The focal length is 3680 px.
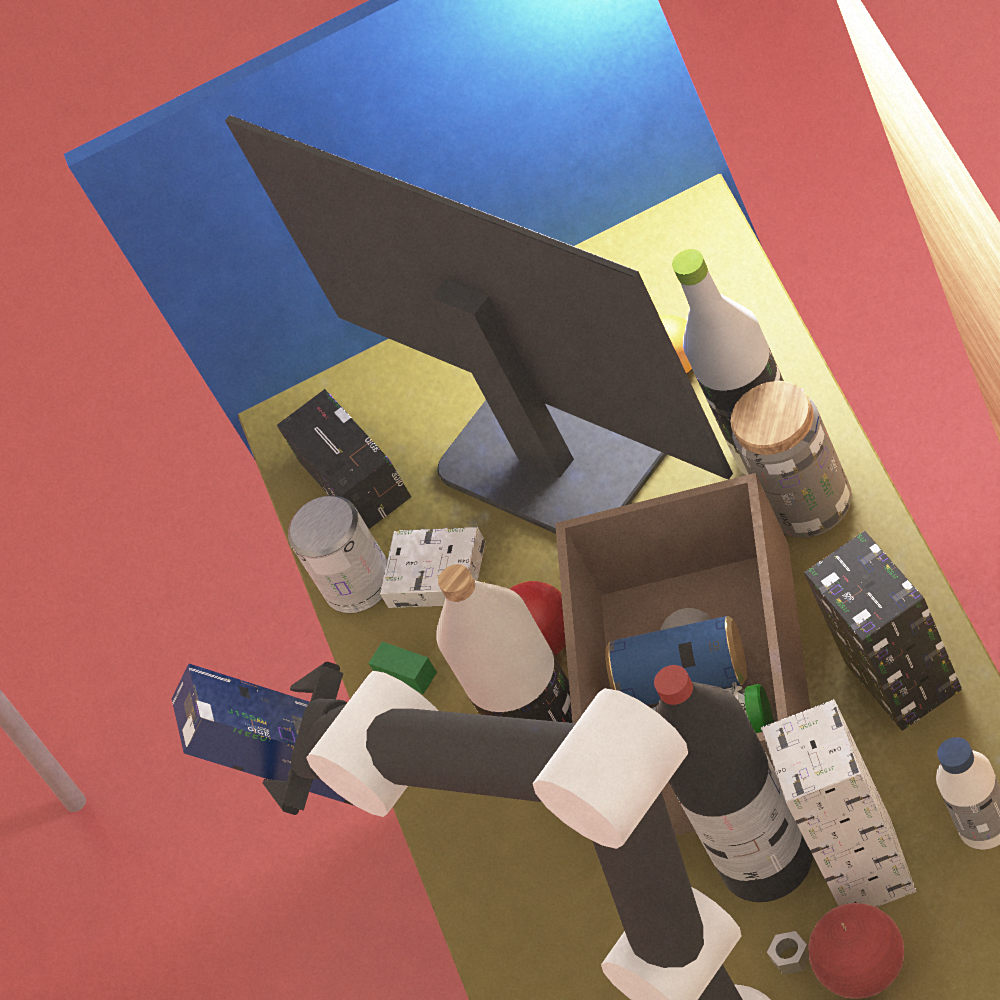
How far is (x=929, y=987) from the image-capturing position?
3243mm

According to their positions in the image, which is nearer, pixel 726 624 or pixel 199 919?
pixel 726 624

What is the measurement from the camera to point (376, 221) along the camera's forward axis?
11.588ft

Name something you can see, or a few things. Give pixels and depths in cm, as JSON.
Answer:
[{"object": "block", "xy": [404, 666], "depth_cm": 360.4}, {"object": "bottle", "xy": [732, 791], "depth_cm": 320.5}]

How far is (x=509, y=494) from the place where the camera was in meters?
3.71

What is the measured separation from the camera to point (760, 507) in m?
3.46

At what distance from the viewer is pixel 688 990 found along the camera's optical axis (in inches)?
121.28

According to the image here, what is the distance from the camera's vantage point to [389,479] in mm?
3730

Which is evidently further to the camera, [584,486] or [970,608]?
[970,608]

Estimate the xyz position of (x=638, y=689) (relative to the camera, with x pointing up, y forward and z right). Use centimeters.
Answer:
(-17.7, 343.1, 12.9)

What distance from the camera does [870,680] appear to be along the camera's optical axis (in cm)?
339.1

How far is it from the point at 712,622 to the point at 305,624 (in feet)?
4.43

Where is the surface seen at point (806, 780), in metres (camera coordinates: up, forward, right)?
(-0.241, 3.159, 0.263)

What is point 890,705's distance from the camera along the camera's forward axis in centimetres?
337.3

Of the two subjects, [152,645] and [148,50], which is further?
[148,50]

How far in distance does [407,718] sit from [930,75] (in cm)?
213.2

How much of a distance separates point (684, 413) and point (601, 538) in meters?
0.17

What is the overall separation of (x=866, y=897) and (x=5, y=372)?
7.154 ft
